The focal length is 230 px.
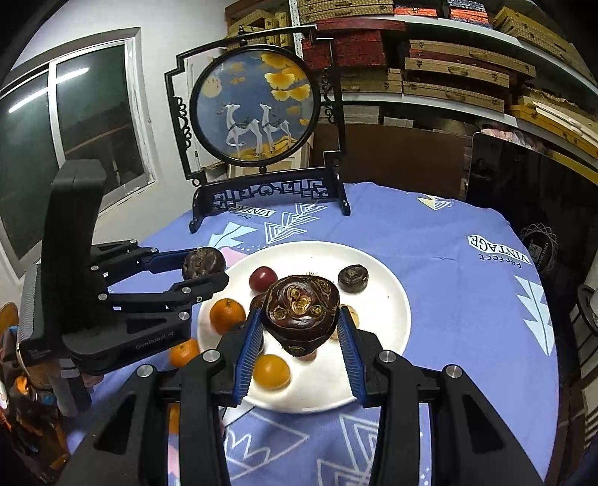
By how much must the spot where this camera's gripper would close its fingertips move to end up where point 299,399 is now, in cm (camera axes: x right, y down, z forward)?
(-0.3, 10.1, 5.9)

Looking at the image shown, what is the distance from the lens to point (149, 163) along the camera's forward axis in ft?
3.755

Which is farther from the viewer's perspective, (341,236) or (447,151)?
(447,151)

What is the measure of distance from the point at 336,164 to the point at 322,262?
0.941 ft

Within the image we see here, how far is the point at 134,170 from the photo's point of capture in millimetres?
1103

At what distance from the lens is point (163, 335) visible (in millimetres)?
107

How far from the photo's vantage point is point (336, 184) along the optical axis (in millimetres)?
530

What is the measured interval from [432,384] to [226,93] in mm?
580

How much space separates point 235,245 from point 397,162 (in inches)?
38.12

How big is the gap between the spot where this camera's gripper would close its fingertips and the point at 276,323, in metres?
0.029

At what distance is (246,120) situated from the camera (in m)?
0.453

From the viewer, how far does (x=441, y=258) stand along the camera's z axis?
340mm

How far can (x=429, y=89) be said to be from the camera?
0.745 m

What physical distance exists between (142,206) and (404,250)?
55.64 inches

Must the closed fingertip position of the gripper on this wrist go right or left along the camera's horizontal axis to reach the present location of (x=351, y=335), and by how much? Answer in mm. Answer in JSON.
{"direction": "right", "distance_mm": 20}

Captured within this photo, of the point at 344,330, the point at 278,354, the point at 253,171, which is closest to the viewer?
the point at 344,330

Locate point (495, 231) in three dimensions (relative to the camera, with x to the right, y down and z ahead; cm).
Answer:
(44.0, -5.2, 38.2)

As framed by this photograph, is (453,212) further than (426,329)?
Yes

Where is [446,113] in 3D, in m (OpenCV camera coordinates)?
(0.722, -0.698, 0.810)

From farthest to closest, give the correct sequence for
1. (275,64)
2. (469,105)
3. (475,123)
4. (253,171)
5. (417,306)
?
(253,171) > (475,123) > (469,105) > (275,64) > (417,306)

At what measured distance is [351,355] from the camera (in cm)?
8.2

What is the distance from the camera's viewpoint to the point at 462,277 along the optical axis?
0.298m

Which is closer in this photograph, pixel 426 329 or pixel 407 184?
pixel 426 329

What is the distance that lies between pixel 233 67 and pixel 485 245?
0.650 m

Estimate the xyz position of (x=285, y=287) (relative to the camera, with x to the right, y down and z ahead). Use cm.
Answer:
(-0.8, 1.7, 11.7)

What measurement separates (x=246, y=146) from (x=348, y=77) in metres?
0.848

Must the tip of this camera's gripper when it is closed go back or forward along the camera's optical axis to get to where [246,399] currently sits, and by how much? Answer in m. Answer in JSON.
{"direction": "forward", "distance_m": 0.045}
